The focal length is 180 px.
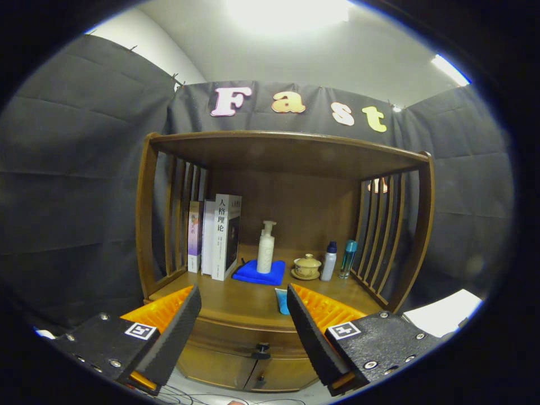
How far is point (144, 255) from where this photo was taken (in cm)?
27.7

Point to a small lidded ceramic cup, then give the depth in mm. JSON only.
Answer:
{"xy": [307, 266], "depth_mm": 468}

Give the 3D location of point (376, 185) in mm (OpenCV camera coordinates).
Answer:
(319, -59, 482)

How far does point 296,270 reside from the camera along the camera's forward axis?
0.499 metres

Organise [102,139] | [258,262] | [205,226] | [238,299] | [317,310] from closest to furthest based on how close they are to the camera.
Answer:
[317,310] → [238,299] → [205,226] → [258,262] → [102,139]

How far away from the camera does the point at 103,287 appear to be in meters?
0.542

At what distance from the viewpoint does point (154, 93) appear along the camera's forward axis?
0.842m

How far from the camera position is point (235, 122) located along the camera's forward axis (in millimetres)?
1058

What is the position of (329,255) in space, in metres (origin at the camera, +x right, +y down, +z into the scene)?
(0.170, 0.165, 0.479)

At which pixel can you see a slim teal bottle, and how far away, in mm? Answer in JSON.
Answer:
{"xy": [348, 259], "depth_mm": 501}

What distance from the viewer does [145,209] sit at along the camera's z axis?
0.917 ft

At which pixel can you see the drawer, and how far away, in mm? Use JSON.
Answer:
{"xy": [238, 332], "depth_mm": 253}

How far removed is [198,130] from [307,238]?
3.122ft

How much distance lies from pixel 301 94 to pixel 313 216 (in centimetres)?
104.7

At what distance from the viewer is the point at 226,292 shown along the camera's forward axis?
378mm

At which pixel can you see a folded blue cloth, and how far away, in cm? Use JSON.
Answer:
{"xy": [256, 277], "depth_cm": 45.2}

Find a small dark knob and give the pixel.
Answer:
(261, 351)

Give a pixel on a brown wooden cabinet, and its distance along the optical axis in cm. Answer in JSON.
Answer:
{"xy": [283, 163], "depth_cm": 45.0}

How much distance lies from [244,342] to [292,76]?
2508 millimetres

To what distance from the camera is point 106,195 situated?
0.625m

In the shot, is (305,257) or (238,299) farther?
(305,257)

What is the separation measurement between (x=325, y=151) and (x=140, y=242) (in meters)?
0.389
